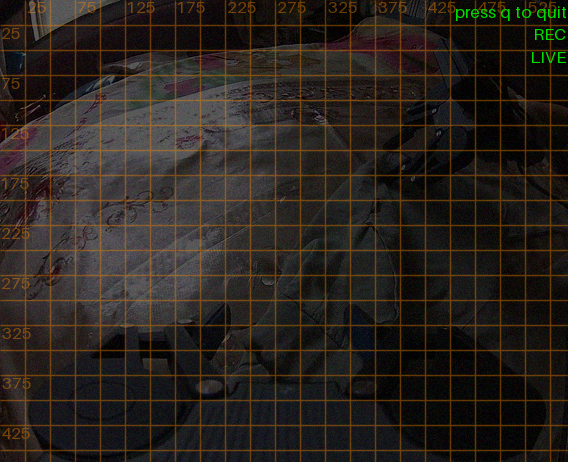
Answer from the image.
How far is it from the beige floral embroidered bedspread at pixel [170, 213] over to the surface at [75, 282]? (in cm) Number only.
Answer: 13
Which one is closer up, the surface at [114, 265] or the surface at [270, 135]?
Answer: surface at [114, 265]
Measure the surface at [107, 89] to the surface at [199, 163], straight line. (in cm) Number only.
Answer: 65
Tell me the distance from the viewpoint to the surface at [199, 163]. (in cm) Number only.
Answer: 33
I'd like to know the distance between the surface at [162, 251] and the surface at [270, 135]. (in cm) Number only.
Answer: 24
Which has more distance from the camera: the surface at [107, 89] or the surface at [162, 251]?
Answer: surface at [107, 89]
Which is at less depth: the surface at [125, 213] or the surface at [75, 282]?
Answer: surface at [75, 282]
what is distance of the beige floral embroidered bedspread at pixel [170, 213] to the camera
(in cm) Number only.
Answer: 27
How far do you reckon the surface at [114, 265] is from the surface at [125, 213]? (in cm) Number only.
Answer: 8
